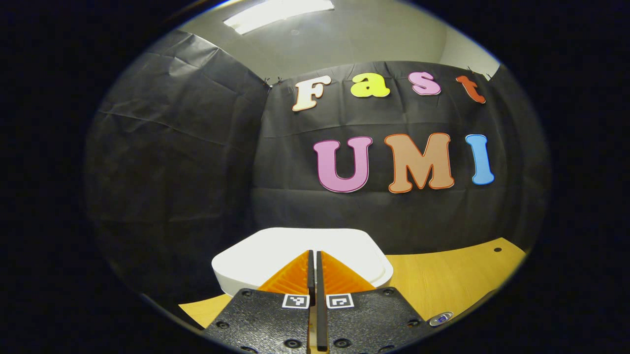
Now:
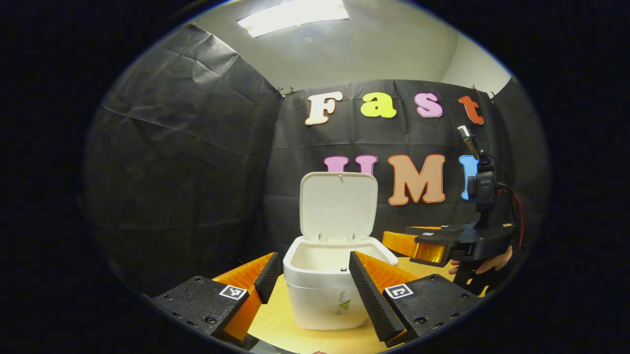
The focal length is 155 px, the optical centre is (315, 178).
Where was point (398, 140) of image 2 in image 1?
[394, 119]
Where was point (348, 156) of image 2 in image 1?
[339, 140]
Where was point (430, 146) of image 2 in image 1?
[431, 124]
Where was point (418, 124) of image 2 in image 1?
[415, 102]
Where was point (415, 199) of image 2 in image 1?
[420, 185]
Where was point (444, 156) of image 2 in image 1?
[448, 135]
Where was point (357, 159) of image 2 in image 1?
[349, 142]
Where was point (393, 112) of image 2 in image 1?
[387, 91]
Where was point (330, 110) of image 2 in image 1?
[317, 94]
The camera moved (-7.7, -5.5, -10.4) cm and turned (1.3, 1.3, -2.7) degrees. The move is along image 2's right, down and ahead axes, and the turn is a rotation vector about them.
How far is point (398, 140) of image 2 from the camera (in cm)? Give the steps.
In image 1: (394, 119)
Lens distortion: too large to triangulate
Estimated depth ≈ 78.7 cm
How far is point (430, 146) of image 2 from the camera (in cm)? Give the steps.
In image 1: (431, 124)
Lens distortion: too large to triangulate
Estimated depth ≈ 68.8 cm
